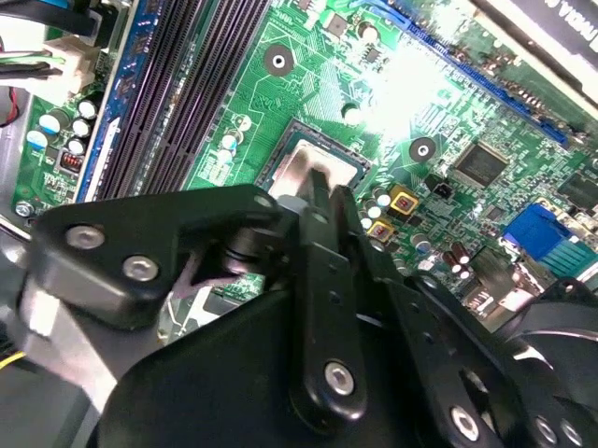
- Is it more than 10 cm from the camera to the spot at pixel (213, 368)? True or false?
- False
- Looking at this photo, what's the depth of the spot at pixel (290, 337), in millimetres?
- That's 76 mm.
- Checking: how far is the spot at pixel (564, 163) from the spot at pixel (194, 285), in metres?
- The distance is about 0.178 m.
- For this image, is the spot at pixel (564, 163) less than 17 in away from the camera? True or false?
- True
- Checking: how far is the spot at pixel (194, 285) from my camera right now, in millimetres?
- The camera is 103 mm from the spot at pixel (194, 285).
